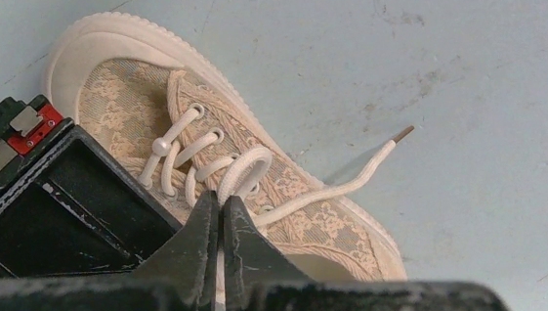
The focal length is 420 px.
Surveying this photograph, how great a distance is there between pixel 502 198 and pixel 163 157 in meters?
0.212

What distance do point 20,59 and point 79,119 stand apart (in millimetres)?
84

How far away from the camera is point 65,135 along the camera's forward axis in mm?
125

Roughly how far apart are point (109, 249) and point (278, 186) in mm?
98

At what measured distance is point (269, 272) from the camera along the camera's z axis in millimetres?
81

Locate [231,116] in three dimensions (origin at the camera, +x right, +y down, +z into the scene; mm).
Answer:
(-23, -20, 214)

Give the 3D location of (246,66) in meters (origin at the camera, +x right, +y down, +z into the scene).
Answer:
(-0.018, -0.055, 0.259)

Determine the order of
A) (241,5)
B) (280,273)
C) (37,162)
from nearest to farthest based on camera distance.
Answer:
1. (280,273)
2. (37,162)
3. (241,5)

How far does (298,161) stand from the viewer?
0.888 ft

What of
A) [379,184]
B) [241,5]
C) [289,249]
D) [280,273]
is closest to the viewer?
[280,273]

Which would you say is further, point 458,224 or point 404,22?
point 458,224

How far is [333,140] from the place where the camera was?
269 mm

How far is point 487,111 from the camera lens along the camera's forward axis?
0.270m

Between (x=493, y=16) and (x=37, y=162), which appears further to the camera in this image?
(x=493, y=16)

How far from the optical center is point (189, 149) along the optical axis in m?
0.210

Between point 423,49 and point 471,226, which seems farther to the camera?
point 471,226

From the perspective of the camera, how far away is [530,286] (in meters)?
0.290

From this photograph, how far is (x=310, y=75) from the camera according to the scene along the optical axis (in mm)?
262

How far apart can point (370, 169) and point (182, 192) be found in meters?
0.116

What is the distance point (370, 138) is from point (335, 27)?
71 mm

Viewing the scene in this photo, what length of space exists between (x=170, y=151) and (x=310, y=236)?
0.081m

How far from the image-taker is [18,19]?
0.248 metres

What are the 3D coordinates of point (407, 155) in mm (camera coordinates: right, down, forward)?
(83, 0, 272)
